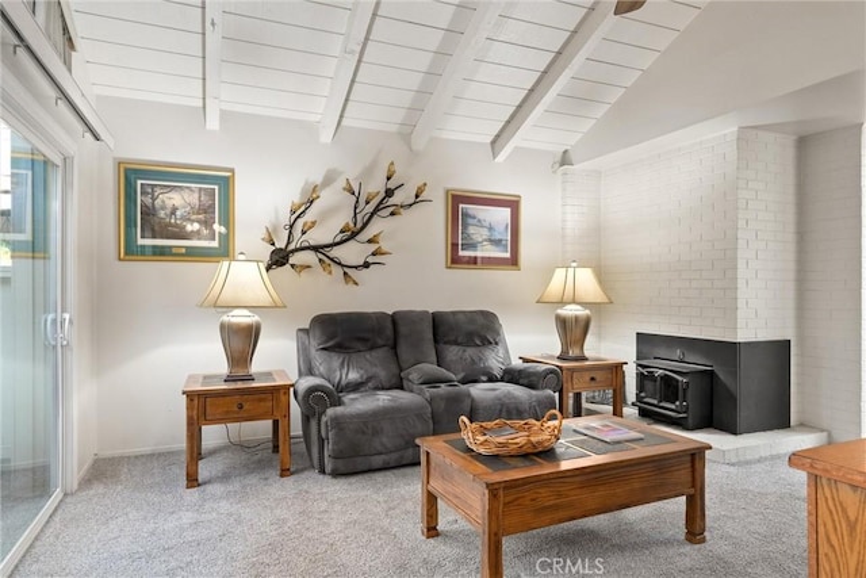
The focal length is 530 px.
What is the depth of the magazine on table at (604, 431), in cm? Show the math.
Edge pixels: (578, 423), (637, 441)
Physical size ≈ 29.8 cm
Apparent size = sqrt((637 - 578)^2 + (441 - 423)^2) = 62 px
Depth = focal length * physical size / apparent size = 530 * 29.8 / 62 = 254.7 cm
